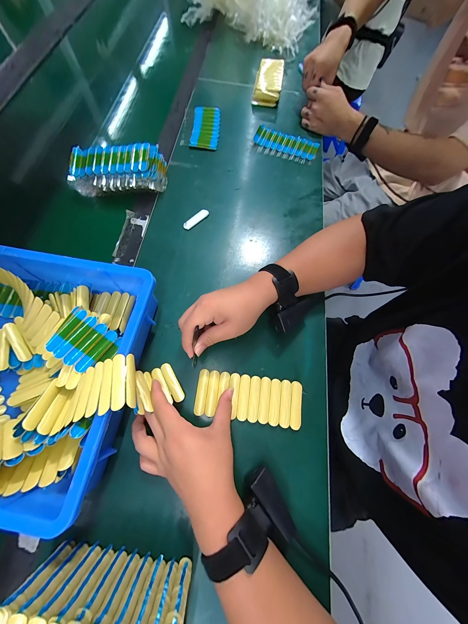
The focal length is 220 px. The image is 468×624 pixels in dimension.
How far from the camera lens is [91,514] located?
0.271 meters

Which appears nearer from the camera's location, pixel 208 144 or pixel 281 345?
pixel 281 345

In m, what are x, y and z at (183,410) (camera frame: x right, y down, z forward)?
(-0.071, 0.139, 0.303)

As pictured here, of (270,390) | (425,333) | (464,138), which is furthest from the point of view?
(464,138)

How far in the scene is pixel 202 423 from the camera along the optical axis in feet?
0.980

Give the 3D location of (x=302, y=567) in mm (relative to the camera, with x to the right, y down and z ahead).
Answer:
(81, 303, 257)

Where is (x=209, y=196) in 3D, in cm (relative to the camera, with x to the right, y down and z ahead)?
(-5.1, -24.2, 45.3)

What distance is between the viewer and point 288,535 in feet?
0.802

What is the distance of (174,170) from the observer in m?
0.474

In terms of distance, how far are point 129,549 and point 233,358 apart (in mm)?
262

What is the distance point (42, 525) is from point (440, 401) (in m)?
0.428

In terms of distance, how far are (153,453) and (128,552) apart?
116 mm

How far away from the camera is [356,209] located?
2.480 ft

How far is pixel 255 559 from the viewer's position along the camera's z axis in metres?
0.209

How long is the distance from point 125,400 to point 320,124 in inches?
27.96

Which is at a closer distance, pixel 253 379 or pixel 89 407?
pixel 89 407

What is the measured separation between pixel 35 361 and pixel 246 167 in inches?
21.10

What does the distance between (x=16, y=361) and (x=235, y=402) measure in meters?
0.319

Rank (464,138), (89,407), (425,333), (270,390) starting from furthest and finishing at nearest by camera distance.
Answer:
(464,138) > (270,390) > (425,333) > (89,407)

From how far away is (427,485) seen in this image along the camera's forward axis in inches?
9.30

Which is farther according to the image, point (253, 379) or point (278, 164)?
point (278, 164)

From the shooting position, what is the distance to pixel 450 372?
230 mm

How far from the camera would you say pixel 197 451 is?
0.242m
